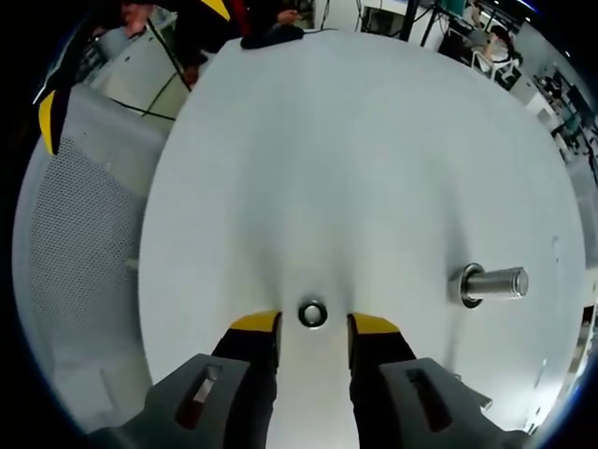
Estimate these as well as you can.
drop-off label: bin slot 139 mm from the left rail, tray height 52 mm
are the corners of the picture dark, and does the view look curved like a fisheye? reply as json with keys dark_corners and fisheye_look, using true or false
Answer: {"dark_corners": true, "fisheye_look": true}
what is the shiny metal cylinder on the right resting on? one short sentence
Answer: it's resting on the white table.
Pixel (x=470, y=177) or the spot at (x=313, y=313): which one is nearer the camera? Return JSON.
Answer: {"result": "spot at (x=313, y=313)"}
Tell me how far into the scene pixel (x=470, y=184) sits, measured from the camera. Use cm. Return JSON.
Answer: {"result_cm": 14.5}
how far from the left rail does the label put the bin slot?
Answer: 139 mm
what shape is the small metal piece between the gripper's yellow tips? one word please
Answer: round
